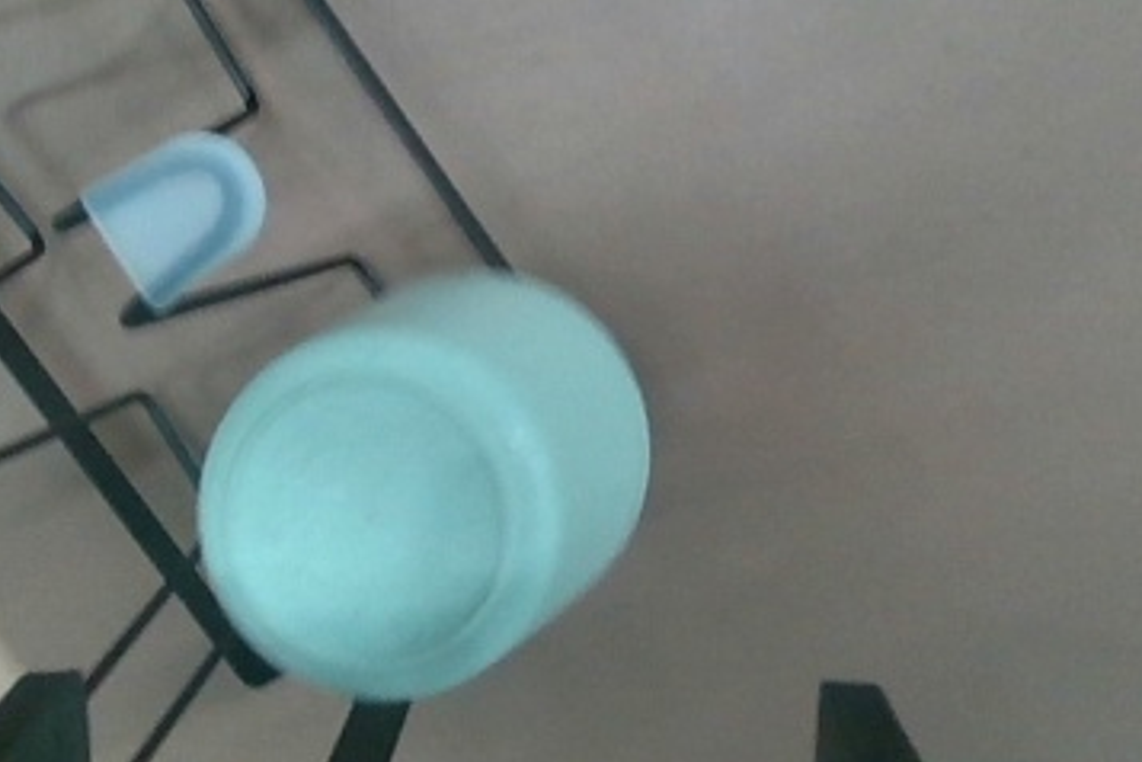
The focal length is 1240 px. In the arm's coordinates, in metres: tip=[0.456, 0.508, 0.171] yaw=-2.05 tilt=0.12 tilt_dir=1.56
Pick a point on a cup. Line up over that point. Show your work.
Cup: at (423, 481)
Spot straight below the gripper: (514, 541)
Offset right in the image ≈ -0.017 m
Offset up in the image ≈ 0.008 m
Image right, in the arm's axes = (cos(yaw), sin(yaw)) = (cos(-2.05), sin(-2.05)) = (-0.461, -0.887)
Image up, in the arm's axes = (-sin(yaw), cos(yaw)) = (0.887, -0.461)
Move = offset right × image right + offset up × image up = -0.017 × (-0.461, -0.887) + 0.008 × (0.887, -0.461) = (0.015, 0.011) m
New position = tip + move = (0.456, 0.508) + (0.015, 0.011) = (0.471, 0.519) m
Length of the move = √(0.015² + 0.011²) = 0.019 m
Lined up before the move (within 0.02 m)? 0.019 < 0.02, so yes
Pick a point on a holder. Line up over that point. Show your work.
Holder: at (7, 331)
Spot straight below the gripper: (514, 541)
Offset right in the image ≈ -0.154 m
Offset up in the image ≈ 0.011 m
Image right, in the arm's axes = (cos(yaw), sin(yaw)) = (cos(-2.05), sin(-2.05)) = (-0.461, -0.887)
Image up, in the arm's axes = (-sin(yaw), cos(yaw)) = (0.887, -0.461)
Move = offset right × image right + offset up × image up = -0.154 × (-0.461, -0.887) + 0.011 × (0.887, -0.461) = (0.081, 0.132) m
New position = tip + move = (0.456, 0.508) + (0.081, 0.132) = (0.537, 0.640) m
Length of the move = √(0.081² + 0.132²) = 0.155 m
Lined up before the move (within 0.02 m)? 0.155 ≥ 0.02, so no
